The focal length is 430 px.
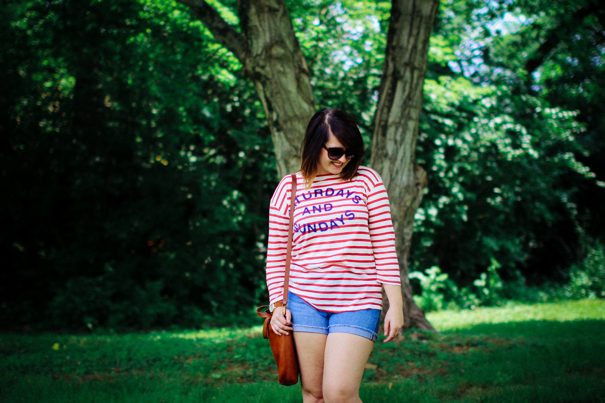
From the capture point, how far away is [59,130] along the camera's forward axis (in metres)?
8.08

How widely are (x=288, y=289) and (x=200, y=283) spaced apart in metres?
6.71

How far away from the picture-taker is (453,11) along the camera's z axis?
9.95 metres

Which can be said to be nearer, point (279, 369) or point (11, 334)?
point (279, 369)

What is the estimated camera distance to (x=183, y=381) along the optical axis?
154 inches

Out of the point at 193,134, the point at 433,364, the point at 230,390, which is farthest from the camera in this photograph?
the point at 193,134

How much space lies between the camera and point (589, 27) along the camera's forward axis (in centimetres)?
816

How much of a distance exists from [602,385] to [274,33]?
14.2ft

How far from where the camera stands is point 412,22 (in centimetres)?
484

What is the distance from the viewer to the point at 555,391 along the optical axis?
337cm

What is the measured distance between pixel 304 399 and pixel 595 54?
11.5m

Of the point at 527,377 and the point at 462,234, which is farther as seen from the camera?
the point at 462,234

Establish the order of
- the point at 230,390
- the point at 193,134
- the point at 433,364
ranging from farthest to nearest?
the point at 193,134 → the point at 433,364 → the point at 230,390

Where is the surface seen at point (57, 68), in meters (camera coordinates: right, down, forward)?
(-4.66, -2.54, 8.16)

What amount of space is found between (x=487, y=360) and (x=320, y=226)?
331cm

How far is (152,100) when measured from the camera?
8.20 meters

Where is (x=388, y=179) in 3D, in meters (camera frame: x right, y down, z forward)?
(1.01, -0.26, 5.03)

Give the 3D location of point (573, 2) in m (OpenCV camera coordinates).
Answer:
(3.90, -2.86, 6.17)

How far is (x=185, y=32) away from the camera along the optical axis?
6.45 metres

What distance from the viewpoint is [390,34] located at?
16.5 ft

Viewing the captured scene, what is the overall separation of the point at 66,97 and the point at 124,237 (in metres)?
2.85

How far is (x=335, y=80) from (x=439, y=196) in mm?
3449

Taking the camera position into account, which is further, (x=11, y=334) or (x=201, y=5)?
(x=11, y=334)
